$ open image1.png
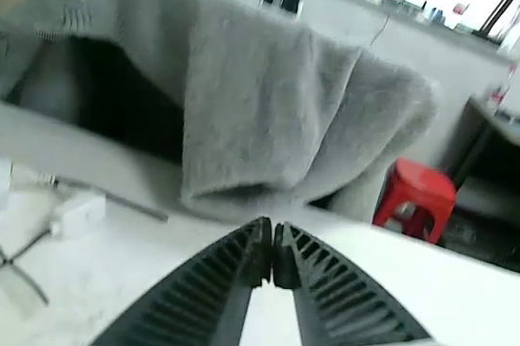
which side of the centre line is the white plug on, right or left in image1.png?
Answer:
left
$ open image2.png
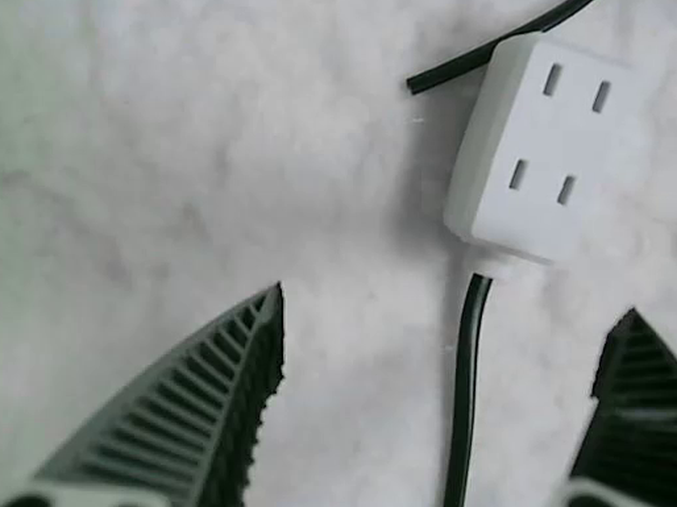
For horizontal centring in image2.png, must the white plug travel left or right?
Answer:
left
